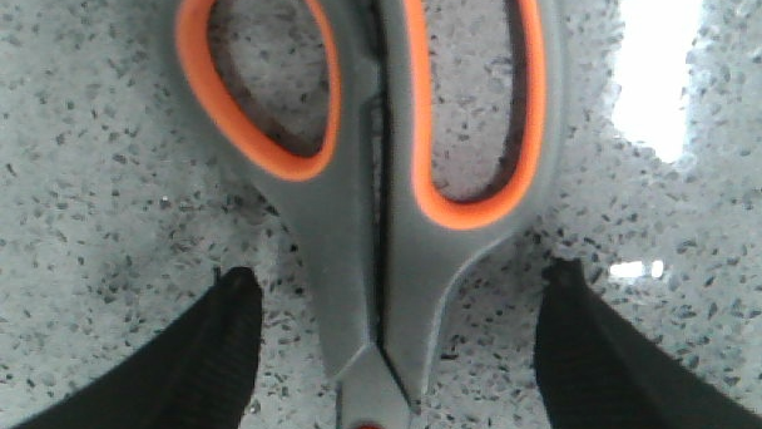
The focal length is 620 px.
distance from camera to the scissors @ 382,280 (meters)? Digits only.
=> 0.128
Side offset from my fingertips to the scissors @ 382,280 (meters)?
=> 0.003 to the left
